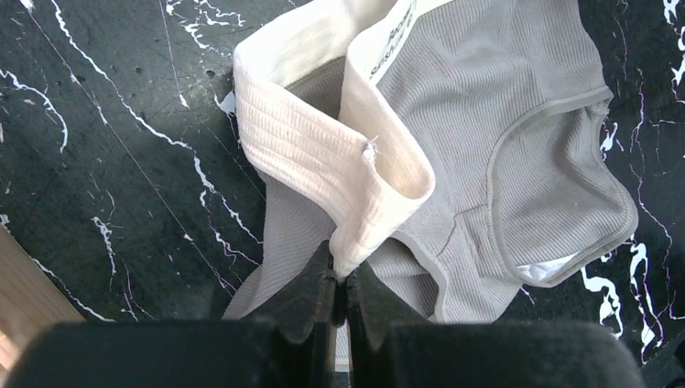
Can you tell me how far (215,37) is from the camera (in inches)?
7.09

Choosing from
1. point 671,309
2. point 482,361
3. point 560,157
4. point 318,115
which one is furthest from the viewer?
point 671,309

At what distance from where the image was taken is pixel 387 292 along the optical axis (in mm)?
94

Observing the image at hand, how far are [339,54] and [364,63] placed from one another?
0.100 feet

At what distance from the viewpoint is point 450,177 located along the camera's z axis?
22.0cm

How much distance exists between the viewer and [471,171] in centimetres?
22.6

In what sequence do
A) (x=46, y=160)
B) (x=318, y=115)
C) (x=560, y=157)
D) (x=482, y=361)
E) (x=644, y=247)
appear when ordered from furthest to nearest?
1. (x=644, y=247)
2. (x=560, y=157)
3. (x=46, y=160)
4. (x=318, y=115)
5. (x=482, y=361)

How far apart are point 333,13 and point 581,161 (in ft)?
0.580

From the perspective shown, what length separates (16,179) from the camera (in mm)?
163

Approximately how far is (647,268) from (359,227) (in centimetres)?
31.0

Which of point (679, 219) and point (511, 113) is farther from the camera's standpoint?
point (679, 219)

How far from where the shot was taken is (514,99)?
0.740 ft

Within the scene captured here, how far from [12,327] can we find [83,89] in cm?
9.5

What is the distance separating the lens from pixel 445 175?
21.8 centimetres

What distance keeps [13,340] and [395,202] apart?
0.133 meters

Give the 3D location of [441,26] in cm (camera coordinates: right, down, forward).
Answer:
(5.2, -8.7, 20.6)

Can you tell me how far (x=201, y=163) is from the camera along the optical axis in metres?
0.186

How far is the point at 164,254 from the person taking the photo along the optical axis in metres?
0.186

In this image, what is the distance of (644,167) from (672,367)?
197 millimetres

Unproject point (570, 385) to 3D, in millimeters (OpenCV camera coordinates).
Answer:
(18, 15, 30)

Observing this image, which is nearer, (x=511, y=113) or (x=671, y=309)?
(x=511, y=113)

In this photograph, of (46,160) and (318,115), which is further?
(46,160)

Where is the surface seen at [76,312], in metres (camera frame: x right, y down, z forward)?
(-0.120, 0.053, 0.176)
